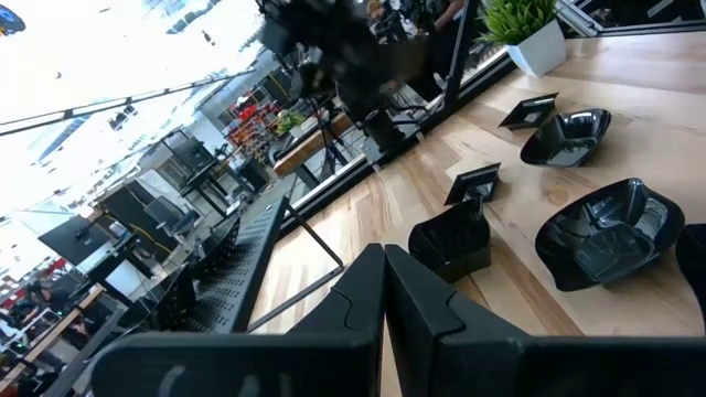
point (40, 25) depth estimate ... 358.5cm
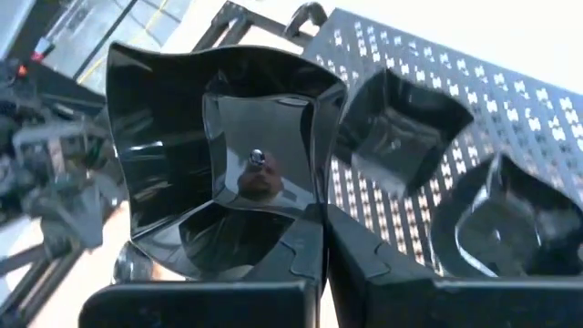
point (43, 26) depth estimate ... 69.8cm
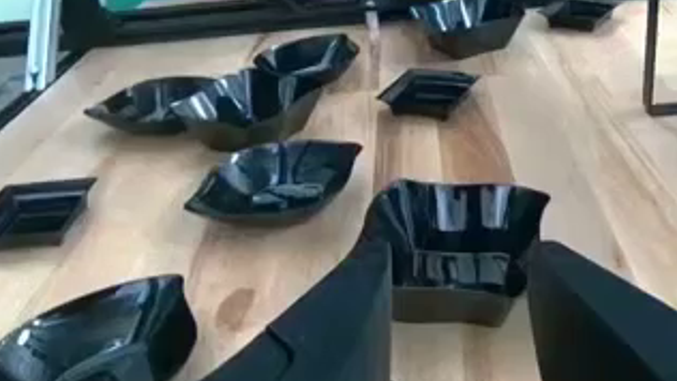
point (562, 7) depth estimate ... 65.4cm
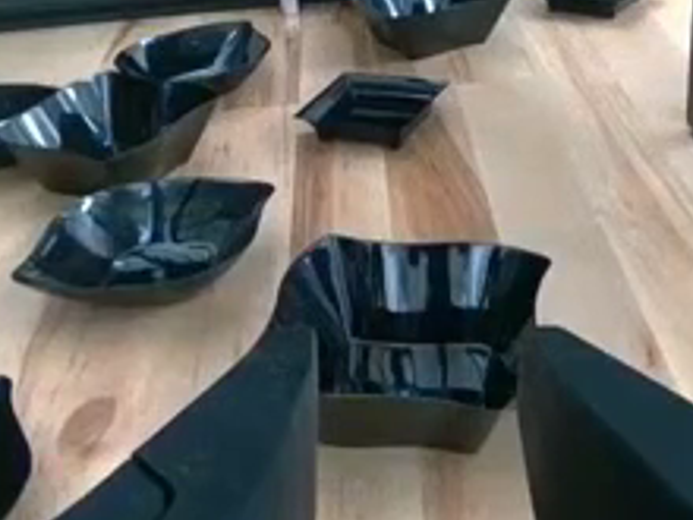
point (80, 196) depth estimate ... 48.7cm
